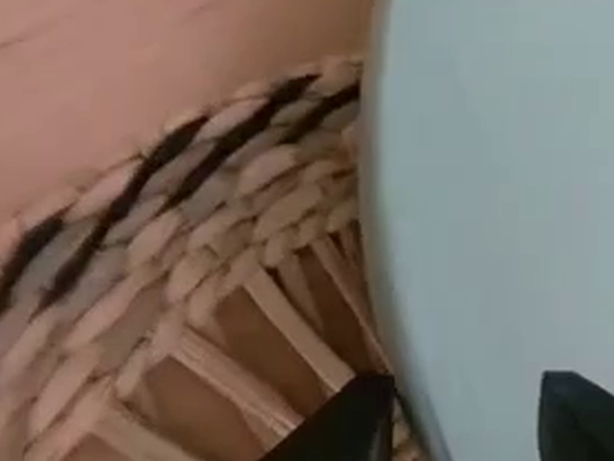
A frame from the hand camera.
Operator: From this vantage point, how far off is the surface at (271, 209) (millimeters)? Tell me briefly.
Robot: Roughly 134 millimetres.
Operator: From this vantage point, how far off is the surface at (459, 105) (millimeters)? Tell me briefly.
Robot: Its depth is about 136 millimetres.
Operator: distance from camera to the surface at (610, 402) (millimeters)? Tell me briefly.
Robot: About 87 millimetres from the camera.
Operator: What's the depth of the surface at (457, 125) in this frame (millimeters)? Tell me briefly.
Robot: Approximately 136 millimetres.
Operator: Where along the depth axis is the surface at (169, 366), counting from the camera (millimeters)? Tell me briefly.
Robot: It's roughly 126 millimetres from the lens.
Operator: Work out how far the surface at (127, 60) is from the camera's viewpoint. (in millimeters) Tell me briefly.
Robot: Depth: 129 millimetres.
